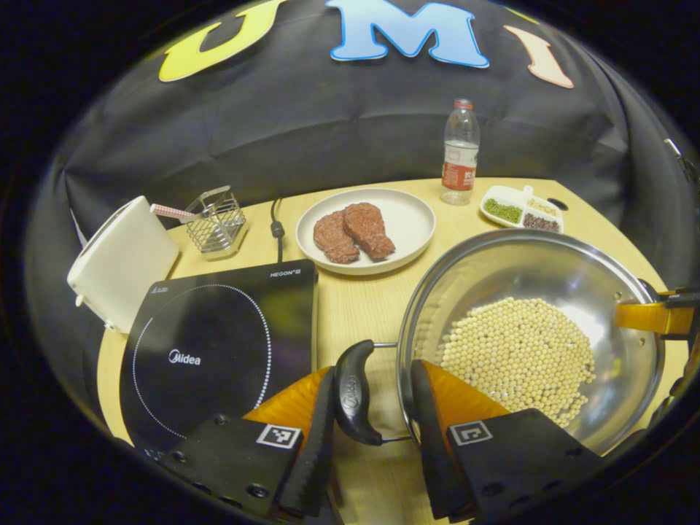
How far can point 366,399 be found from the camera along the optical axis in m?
0.106

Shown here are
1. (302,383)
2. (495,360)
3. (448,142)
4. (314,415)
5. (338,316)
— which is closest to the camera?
(314,415)

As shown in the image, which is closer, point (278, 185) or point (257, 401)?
point (257, 401)

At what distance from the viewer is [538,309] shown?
0.632 ft

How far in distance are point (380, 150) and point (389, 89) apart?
0.540ft

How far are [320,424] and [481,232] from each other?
359 mm

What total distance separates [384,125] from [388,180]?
14.9 centimetres

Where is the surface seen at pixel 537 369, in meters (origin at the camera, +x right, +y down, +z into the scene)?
(0.178, 0.118, 0.146)

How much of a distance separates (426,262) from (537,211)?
9.99 inches

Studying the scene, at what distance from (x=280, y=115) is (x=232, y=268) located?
1.144ft

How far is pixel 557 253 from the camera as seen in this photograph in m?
0.180

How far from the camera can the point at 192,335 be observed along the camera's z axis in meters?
0.191

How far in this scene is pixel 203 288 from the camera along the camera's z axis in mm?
243

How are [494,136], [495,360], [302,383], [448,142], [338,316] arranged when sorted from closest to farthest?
[302,383] → [495,360] → [338,316] → [448,142] → [494,136]

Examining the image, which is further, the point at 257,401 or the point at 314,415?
the point at 257,401

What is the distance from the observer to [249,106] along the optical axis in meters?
0.335

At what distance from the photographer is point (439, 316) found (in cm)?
19.2

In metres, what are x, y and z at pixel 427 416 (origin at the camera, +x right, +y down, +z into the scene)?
(0.032, 0.078, 0.077)

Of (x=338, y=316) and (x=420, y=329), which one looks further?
(x=338, y=316)

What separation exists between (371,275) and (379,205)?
0.164m

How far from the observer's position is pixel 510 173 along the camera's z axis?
1.496 feet

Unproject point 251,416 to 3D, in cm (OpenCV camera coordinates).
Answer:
(-4.8, 8.0, 7.8)

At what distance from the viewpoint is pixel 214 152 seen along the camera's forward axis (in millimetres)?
391
